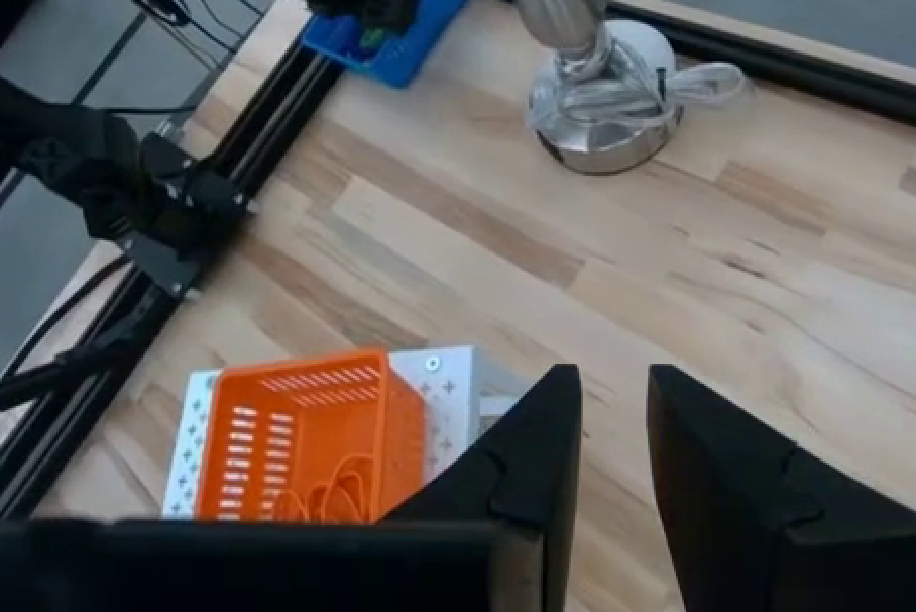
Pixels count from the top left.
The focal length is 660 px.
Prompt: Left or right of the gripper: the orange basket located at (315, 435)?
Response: Left.

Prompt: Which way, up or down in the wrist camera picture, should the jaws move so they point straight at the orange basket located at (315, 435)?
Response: Down.

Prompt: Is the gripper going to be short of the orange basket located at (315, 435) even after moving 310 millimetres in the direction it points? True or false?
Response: False.

